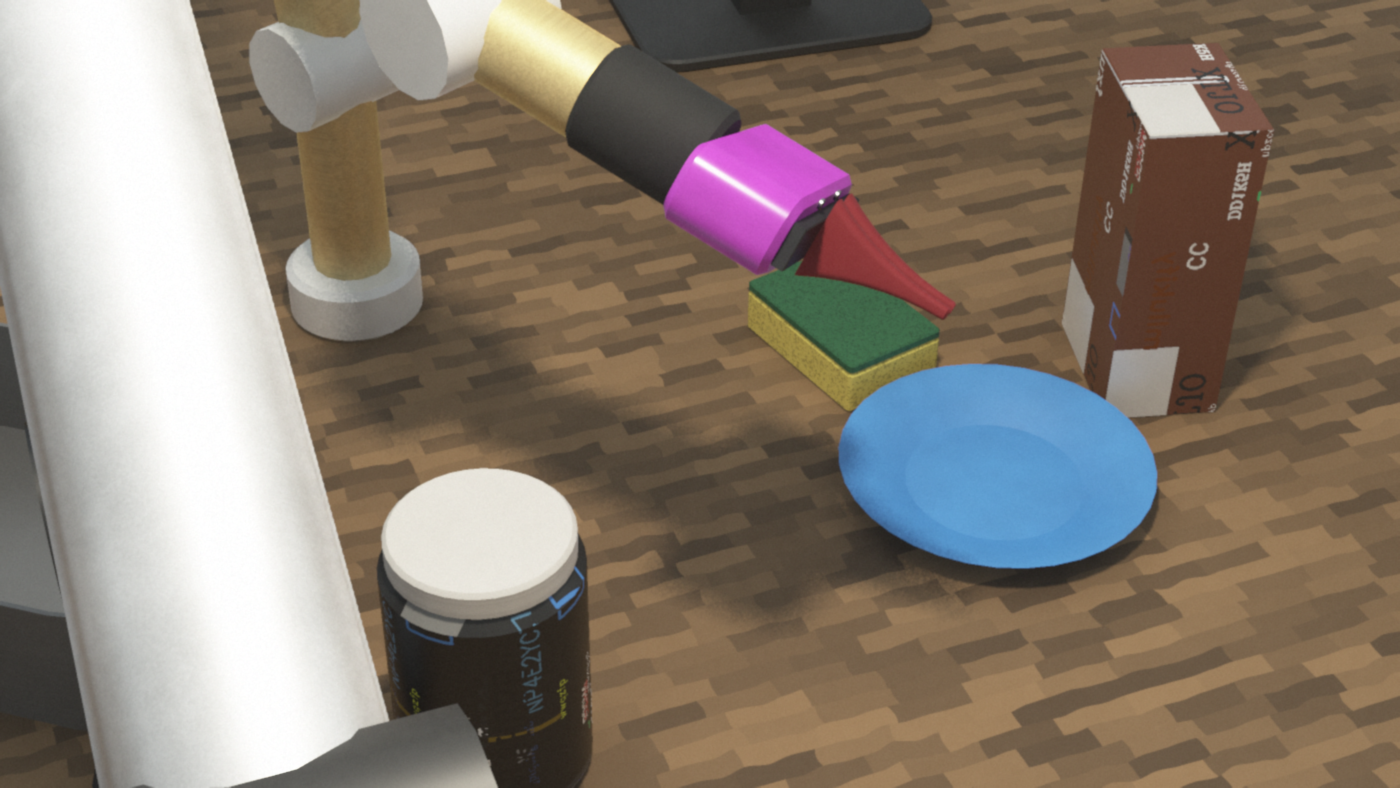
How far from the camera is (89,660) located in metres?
0.42

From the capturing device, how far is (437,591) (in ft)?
2.78

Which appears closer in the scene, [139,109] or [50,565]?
[139,109]

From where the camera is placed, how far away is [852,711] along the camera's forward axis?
38.79 inches

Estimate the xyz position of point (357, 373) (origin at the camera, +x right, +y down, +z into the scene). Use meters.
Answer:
(-0.197, -0.012, 1.188)

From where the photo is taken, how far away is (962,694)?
3.263 feet

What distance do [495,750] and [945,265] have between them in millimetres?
510

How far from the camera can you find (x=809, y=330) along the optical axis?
1.17 metres

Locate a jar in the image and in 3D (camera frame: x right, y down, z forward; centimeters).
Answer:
(492, 619), at (-8.6, 9.3, 85.4)

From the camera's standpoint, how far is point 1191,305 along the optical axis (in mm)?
1118

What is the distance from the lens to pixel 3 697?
0.97 metres

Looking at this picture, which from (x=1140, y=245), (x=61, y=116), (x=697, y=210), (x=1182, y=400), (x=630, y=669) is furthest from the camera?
(x=1182, y=400)

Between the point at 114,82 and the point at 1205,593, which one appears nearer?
the point at 114,82

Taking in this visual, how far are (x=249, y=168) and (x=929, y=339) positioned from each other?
0.48 m

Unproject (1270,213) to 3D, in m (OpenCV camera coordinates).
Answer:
(0.366, -0.116, 1.330)

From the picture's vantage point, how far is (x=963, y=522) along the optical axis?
108.6cm

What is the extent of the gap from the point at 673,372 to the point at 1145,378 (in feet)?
0.87

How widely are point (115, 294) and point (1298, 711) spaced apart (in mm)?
700

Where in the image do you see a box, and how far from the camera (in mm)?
(1164, 226), 1083 mm
